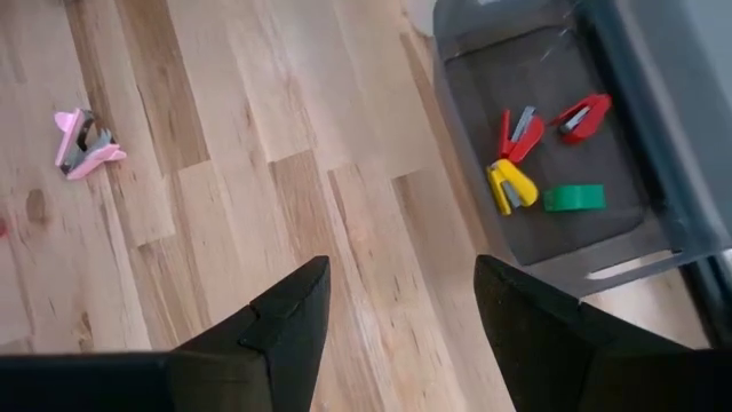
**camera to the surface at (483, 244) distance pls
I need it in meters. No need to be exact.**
0.29 meters

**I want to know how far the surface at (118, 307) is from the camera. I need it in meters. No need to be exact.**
0.30 meters

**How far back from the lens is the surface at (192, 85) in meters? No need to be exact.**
0.31 meters

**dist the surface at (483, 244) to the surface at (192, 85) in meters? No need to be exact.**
0.27 meters

